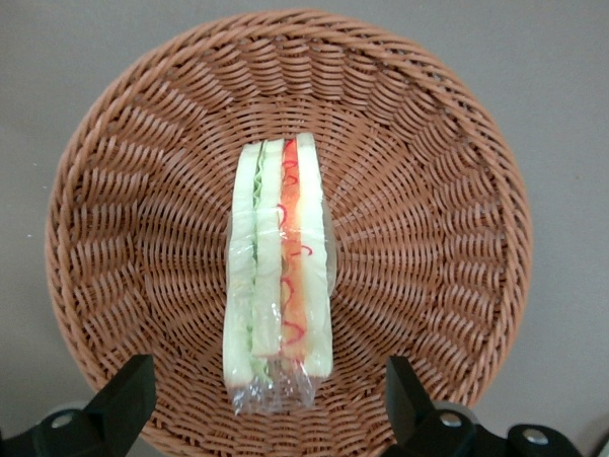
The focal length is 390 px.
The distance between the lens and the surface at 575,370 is 304 mm.
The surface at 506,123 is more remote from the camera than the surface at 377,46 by 63 mm.
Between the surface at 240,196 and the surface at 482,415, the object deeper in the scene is the surface at 482,415.
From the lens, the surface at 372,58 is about 225 mm away.
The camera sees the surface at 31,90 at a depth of 276 mm.
